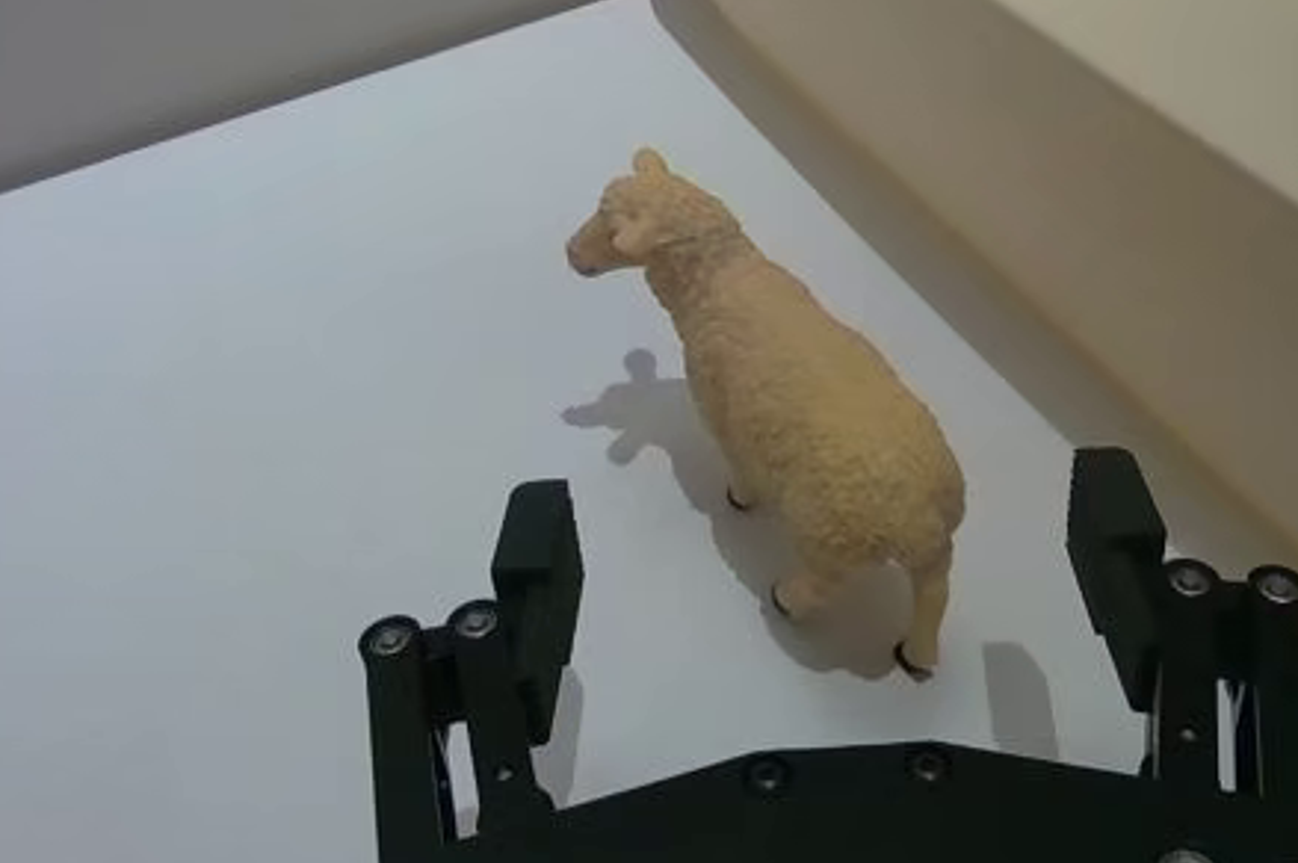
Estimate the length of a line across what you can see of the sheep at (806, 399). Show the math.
True span ≈ 3.5 cm
Edge pixels: (718, 453), (883, 354)
Apparent span = √((883 − 718)² + (453 − 354)²) = 192 px
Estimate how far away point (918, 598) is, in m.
0.200
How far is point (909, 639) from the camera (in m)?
0.211
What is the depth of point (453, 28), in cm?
35.9
